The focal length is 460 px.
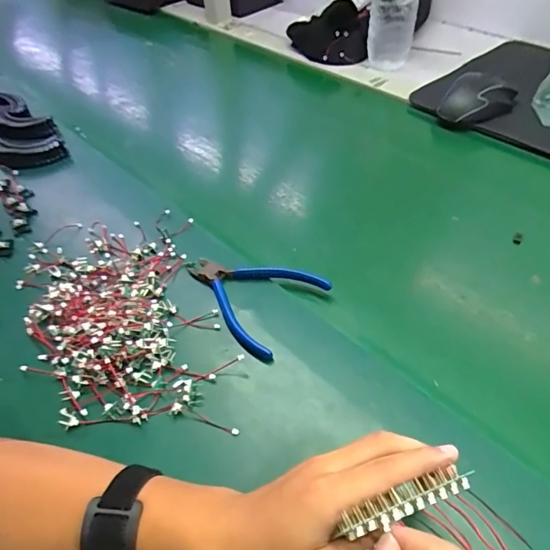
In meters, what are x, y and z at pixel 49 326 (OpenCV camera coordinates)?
(-0.218, 0.053, 0.438)

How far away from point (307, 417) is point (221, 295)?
0.150 meters

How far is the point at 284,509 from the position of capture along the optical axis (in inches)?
9.51

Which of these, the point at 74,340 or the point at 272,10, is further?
the point at 272,10

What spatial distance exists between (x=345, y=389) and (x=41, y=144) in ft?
1.780

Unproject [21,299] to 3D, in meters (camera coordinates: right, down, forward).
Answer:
(-0.279, 0.031, 0.501)

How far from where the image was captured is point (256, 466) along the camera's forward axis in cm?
34.3

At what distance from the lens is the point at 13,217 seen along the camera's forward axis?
57.9 centimetres

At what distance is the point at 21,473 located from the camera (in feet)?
0.920

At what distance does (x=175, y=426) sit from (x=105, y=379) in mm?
82

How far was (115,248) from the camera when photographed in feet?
1.724

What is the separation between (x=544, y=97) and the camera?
0.702m

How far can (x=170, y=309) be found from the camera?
1.479 ft

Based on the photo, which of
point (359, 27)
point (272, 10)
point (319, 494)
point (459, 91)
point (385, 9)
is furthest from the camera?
point (272, 10)

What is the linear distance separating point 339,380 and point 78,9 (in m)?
1.275

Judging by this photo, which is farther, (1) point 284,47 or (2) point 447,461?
(1) point 284,47

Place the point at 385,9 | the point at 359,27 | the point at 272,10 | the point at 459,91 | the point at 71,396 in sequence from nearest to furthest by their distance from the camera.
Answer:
1. the point at 71,396
2. the point at 459,91
3. the point at 385,9
4. the point at 359,27
5. the point at 272,10

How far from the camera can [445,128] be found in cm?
70.9

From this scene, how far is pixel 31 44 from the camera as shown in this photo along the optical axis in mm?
1384

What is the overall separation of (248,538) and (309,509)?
43 millimetres

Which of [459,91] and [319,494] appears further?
[459,91]

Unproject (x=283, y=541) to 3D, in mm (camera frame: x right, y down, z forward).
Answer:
(5, 149, 237)

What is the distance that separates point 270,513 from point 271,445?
0.102m
